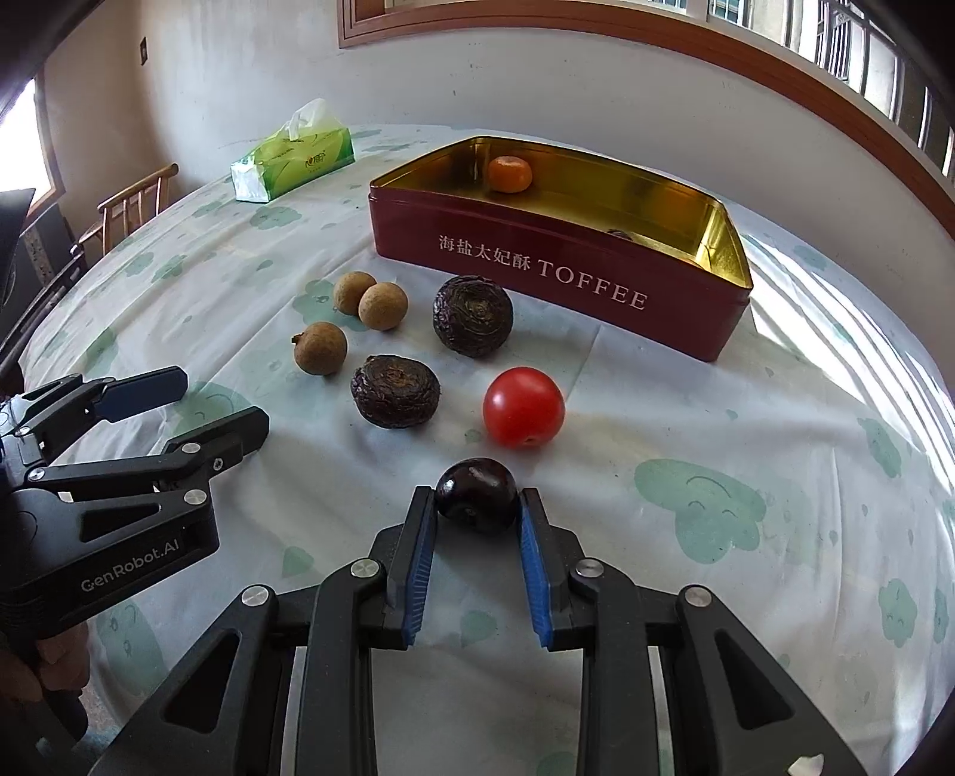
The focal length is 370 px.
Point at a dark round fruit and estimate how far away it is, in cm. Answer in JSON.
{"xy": [472, 308], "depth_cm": 16.1}
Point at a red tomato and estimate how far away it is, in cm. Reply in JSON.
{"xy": [522, 400], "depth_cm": 12.8}
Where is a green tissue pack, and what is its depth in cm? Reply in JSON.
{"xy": [310, 147], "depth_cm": 31.6}
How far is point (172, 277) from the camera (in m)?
0.234
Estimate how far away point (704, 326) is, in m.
0.163
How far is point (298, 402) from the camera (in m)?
0.156
